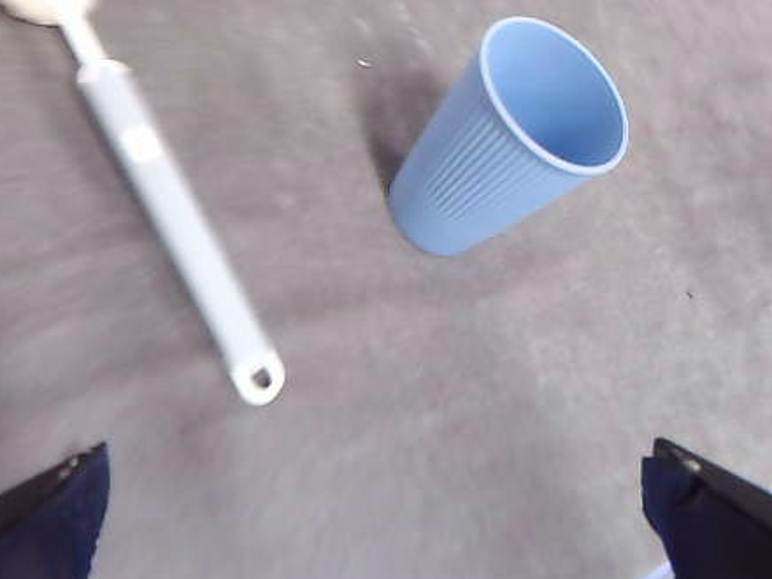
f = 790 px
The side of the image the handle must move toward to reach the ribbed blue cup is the right.
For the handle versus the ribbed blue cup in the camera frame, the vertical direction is down.
